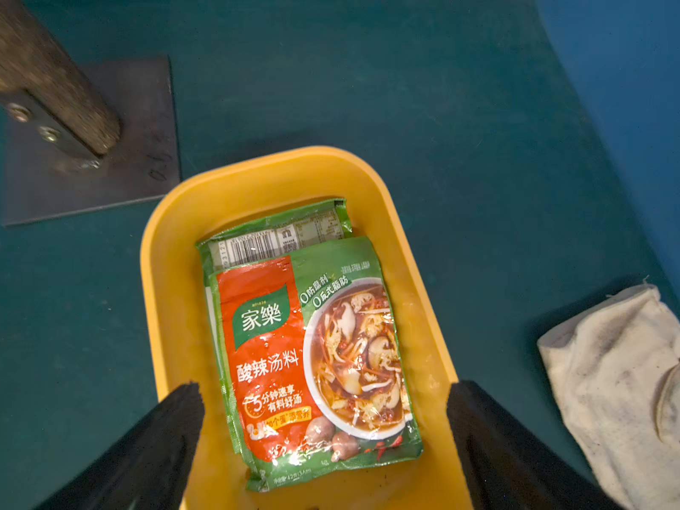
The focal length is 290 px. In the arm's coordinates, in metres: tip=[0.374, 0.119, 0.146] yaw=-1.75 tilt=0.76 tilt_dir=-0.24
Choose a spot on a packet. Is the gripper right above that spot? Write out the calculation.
Packet: pixel (313, 381)
Going straight down, the gripper lands at: (312, 367)
Offset right in the image: about 0.000 m
Offset up in the image: about -0.008 m
Image right, in the arm's axes = (cos(yaw), sin(yaw)) = (cos(-1.75), sin(-1.75)) = (-0.178, -0.984)
Image up, in the arm's axes = (-sin(yaw), cos(yaw)) = (0.984, -0.178)
Move = offset right * image right + offset up * image up = 0.000 * (-0.178, -0.984) + (-0.008) * (0.984, -0.178) = (-0.008, 0.001) m
Goal = tip + move = (0.374, 0.119) + (-0.008, 0.001) = (0.366, 0.120) m
Length of the move = sqrt((-0.008)^2 + 0.001^2) = 0.008 m
Lined up (within 0.02 m)? 0.008 < 0.02, so yes
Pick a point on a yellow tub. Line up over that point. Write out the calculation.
Yellow tub: pixel (228, 195)
Going straight down, the gripper lands at: (312, 367)
Offset right in the image: about -0.063 m
Offset up in the image: about 0.108 m
Image right, in the arm's axes = (cos(yaw), sin(yaw)) = (cos(-1.75), sin(-1.75)) = (-0.178, -0.984)
Image up, in the arm's axes = (-sin(yaw), cos(yaw)) = (0.984, -0.178)
Move = offset right * image right + offset up * image up = -0.063 * (-0.178, -0.984) + 0.108 * (0.984, -0.178) = (0.117, 0.043) m
Goal = tip + move = (0.374, 0.119) + (0.117, 0.043) = (0.491, 0.162) m
Length of the move = sqrt(0.117^2 + 0.043^2) = 0.125 m
Already lined up (within 0.02 m)? 0.125 >= 0.02, so no
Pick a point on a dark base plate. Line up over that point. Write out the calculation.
Dark base plate: pixel (49, 188)
Going straight down, the gripper lands at: (312, 367)
Offset right in the image: about -0.229 m
Offset up in the image: about 0.129 m
Image right, in the arm's axes = (cos(yaw), sin(yaw)) = (cos(-1.75), sin(-1.75)) = (-0.178, -0.984)
Image up, in the arm's axes = (-sin(yaw), cos(yaw)) = (0.984, -0.178)
Move = offset right * image right + offset up * image up = -0.229 * (-0.178, -0.984) + 0.129 * (0.984, -0.178) = (0.168, 0.202) m
Goal = tip + move = (0.374, 0.119) + (0.168, 0.202) = (0.542, 0.321) m
Length of the move = sqrt(0.168^2 + 0.202^2) = 0.263 m
Already lined up (within 0.02 m)? 0.263 >= 0.02, so no
